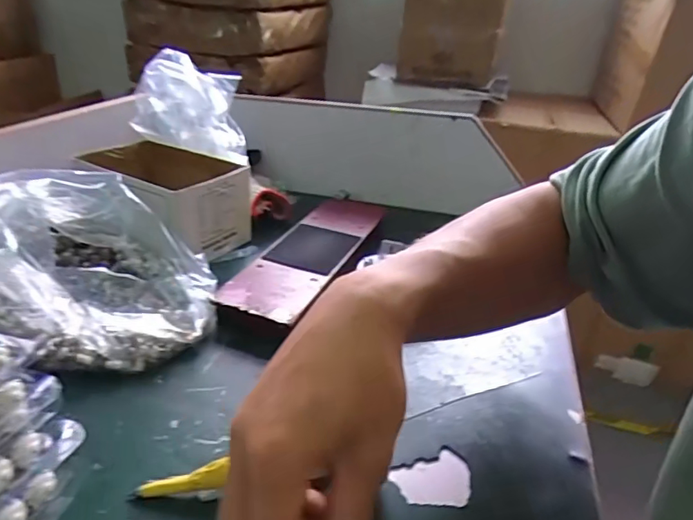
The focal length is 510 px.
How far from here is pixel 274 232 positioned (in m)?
0.64

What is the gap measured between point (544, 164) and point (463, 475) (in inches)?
50.99

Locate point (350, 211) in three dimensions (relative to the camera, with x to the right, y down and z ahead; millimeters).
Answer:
(4, -62, 668)

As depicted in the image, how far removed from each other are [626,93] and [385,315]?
4.871ft

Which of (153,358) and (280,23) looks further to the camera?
(280,23)

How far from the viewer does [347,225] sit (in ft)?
2.03

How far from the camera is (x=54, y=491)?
290mm

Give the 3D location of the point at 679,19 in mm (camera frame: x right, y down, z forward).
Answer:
(759, -552, 1249)

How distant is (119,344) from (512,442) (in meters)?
0.30

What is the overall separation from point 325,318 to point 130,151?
476 millimetres

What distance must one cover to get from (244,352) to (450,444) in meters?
0.18

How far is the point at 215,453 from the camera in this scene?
336mm

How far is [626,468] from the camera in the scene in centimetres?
127.3

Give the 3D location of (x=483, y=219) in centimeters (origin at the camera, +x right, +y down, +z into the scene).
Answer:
(9.1, -2.7, 35.3)

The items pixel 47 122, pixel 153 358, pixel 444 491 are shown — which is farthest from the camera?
pixel 47 122

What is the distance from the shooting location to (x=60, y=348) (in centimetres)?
37.2

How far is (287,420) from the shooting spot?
0.23 m

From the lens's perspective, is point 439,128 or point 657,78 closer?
point 439,128

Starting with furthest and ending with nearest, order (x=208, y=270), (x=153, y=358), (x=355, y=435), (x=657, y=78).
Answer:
1. (x=657, y=78)
2. (x=208, y=270)
3. (x=153, y=358)
4. (x=355, y=435)

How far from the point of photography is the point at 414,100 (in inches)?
61.91

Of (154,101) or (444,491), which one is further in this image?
(154,101)

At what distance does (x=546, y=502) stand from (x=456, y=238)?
6.72 inches

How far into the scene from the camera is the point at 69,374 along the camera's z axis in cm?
37.7
